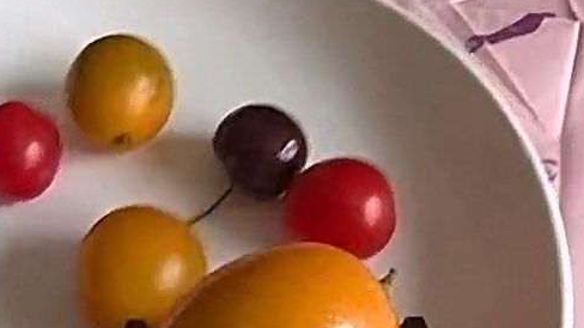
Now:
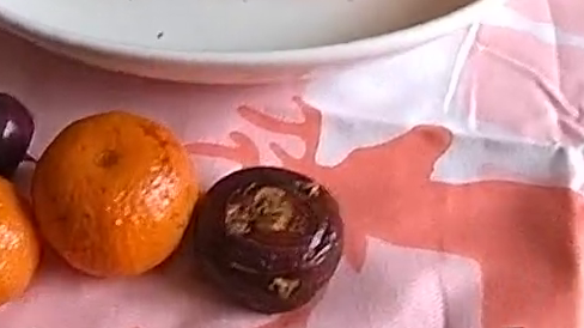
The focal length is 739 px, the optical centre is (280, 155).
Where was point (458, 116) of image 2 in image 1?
out of view
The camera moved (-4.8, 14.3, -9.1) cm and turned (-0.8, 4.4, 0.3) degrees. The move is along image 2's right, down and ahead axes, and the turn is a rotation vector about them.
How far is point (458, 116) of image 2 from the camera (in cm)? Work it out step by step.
Same point in image 1: out of view, so can't triangulate
Depth by eye ≈ 23.7 cm
